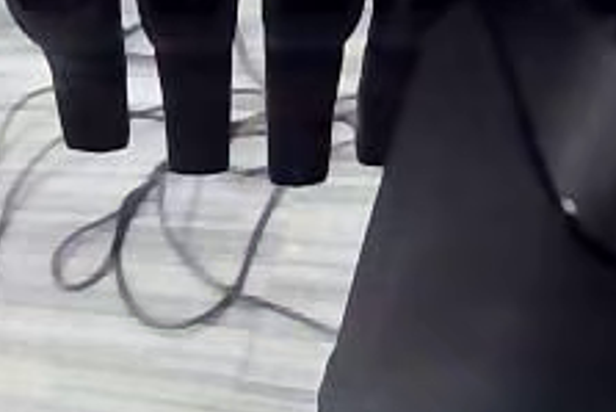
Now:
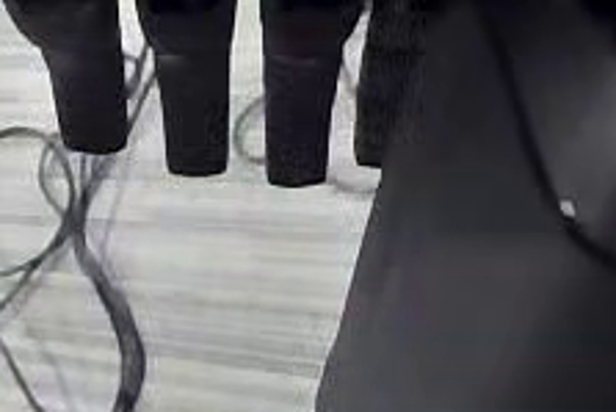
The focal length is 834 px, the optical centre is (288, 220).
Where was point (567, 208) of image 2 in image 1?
on the gripper
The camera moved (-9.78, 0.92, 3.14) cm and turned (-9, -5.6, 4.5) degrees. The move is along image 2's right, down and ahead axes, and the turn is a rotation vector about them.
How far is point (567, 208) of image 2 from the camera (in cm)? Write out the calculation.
Match in image 1: it moves with the camera, so can't triangulate
Depth by eye ≈ 5.4 cm
